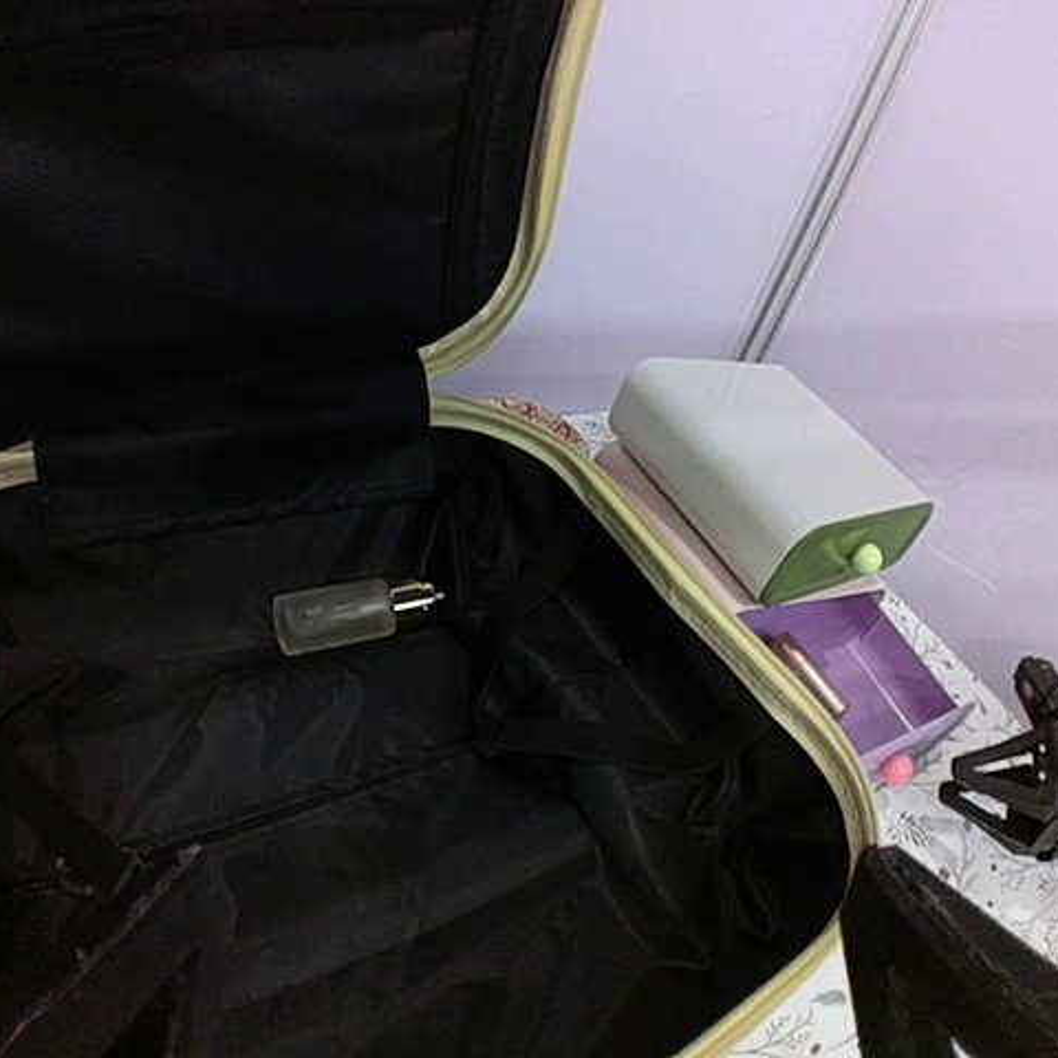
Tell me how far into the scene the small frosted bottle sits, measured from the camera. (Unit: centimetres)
43.7 centimetres
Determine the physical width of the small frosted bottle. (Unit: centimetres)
3.6 centimetres
